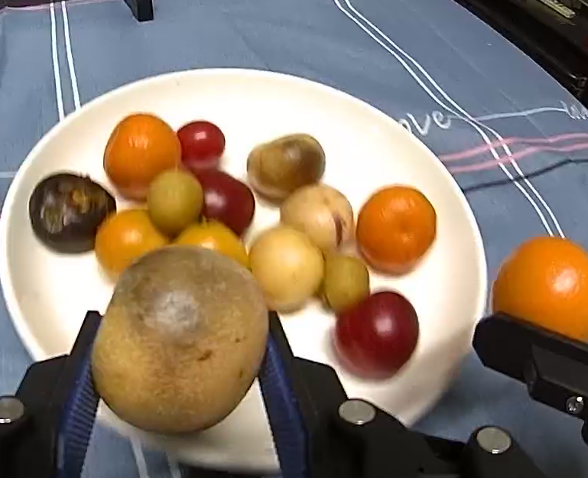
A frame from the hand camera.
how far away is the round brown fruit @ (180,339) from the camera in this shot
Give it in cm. ~8.6cm
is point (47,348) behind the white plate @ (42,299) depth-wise no
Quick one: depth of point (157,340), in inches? ~3.4in
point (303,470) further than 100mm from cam no
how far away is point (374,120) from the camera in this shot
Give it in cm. ~31.0cm
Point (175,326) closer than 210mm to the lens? yes
